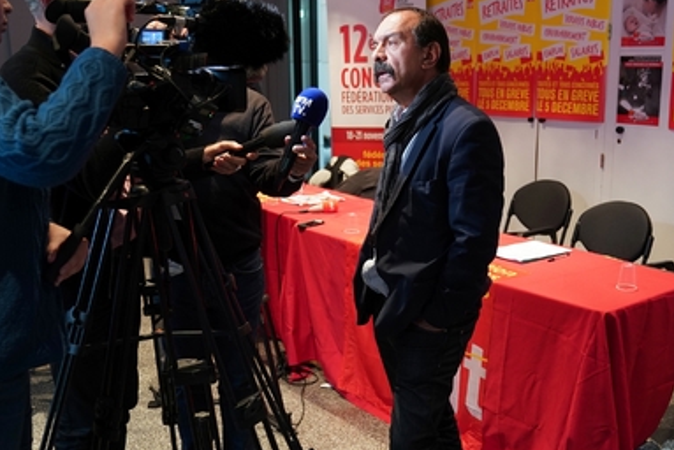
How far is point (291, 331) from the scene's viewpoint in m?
3.55

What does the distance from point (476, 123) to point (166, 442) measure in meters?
1.93

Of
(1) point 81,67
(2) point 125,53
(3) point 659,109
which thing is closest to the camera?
(1) point 81,67

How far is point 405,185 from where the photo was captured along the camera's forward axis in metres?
1.82

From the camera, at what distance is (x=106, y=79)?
1.12m

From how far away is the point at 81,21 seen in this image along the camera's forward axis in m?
1.32

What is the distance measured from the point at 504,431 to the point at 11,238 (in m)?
1.80

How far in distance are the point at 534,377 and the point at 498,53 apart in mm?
3181

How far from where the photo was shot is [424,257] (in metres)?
1.77

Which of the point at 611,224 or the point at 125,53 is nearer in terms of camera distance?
the point at 125,53

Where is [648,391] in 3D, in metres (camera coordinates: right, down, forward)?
(1.03, 0.55, 2.32)

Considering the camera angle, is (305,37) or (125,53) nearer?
(125,53)

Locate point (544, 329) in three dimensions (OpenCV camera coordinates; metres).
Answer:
(0.66, 0.33, 2.26)

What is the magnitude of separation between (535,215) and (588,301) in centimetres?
215

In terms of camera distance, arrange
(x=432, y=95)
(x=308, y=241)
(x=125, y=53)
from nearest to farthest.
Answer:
(x=125, y=53) → (x=432, y=95) → (x=308, y=241)

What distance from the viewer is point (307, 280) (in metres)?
3.42

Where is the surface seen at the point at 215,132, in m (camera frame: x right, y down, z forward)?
(-0.36, -0.27, 2.25)

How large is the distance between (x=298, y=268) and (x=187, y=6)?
2.19 m

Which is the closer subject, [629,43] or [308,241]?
[308,241]

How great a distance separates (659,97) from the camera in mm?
4011

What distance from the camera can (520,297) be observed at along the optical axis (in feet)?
7.67

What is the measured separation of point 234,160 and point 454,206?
51cm

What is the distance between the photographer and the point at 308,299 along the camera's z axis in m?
3.44
